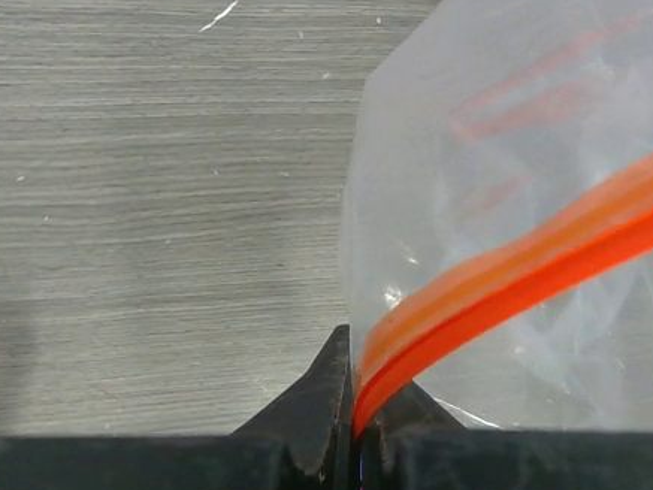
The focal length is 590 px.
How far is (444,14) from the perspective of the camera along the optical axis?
32.7 cm

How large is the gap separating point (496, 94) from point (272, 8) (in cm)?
13.1

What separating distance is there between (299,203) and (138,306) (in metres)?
0.097

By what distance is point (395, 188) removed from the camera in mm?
318

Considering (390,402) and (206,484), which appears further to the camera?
(390,402)

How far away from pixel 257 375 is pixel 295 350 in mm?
23

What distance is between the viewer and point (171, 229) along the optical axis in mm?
302

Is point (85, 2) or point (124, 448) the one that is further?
point (85, 2)

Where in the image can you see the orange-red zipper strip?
(604, 212)

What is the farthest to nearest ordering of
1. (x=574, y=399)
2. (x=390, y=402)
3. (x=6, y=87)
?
(x=574, y=399), (x=6, y=87), (x=390, y=402)

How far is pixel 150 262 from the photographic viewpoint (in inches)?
11.82

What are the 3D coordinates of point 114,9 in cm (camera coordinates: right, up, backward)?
(-10.5, 11.7, -30.2)

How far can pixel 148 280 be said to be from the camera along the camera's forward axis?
0.984ft

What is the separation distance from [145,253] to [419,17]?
0.193 meters

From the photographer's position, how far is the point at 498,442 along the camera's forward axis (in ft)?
0.110

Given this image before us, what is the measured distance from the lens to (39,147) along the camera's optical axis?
295mm

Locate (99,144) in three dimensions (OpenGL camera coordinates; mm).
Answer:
(-112, 50, -299)

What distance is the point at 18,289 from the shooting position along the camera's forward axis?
29.1 cm
